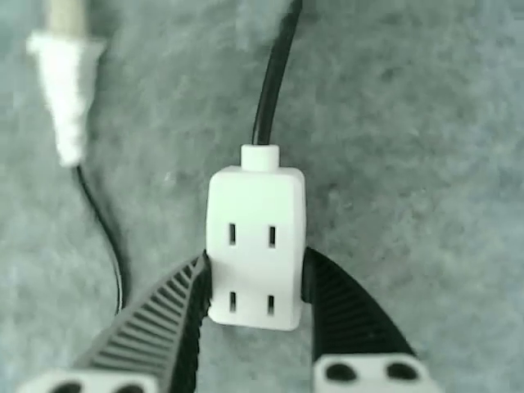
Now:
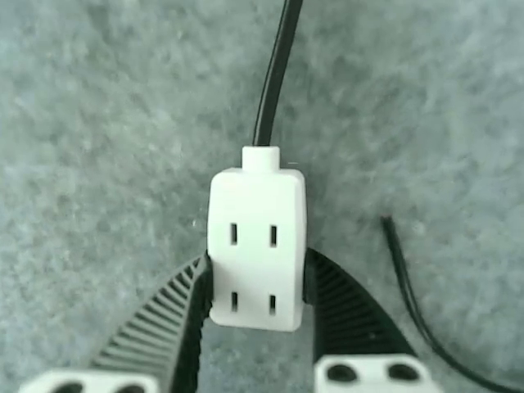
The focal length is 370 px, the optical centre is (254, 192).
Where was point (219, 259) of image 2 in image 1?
moved
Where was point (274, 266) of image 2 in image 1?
moved
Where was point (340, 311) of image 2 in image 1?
on the gripper
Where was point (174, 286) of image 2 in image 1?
on the gripper
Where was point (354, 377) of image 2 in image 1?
on the gripper
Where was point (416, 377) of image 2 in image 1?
on the gripper
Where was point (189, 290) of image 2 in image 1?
on the gripper
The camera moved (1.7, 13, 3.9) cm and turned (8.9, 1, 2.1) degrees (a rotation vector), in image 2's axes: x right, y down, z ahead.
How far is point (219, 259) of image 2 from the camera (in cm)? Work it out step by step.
Same point in image 1: it moved, so can't triangulate
Depth: about 11.0 cm
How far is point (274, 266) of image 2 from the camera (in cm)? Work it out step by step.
Same point in image 1: it moved, so can't triangulate
Depth: about 10.7 cm
